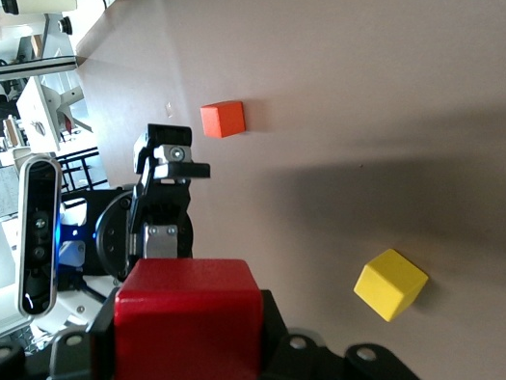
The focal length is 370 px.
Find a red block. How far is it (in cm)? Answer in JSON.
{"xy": [189, 313], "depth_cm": 12.4}
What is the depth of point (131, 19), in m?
0.848
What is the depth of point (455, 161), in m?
0.342
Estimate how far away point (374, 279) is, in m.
0.400
